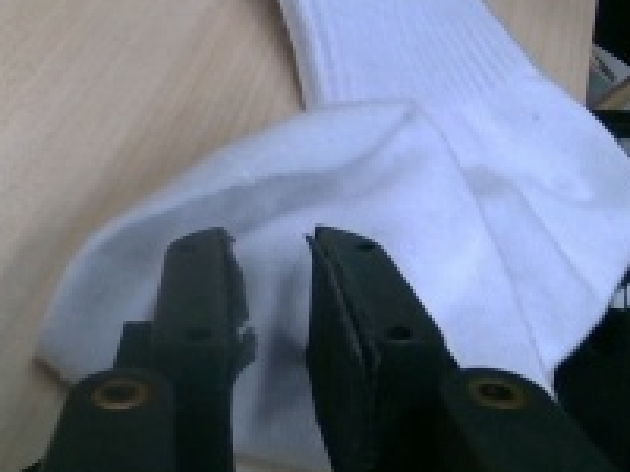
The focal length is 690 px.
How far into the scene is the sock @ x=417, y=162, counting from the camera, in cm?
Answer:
around 13.6 cm
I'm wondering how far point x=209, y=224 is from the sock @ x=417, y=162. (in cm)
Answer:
around 5.0 cm
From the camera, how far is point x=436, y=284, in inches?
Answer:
around 4.7 in
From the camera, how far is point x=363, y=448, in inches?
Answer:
around 2.9 in
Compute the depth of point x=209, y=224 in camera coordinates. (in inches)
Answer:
around 4.1 in
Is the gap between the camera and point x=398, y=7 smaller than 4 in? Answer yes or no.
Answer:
no
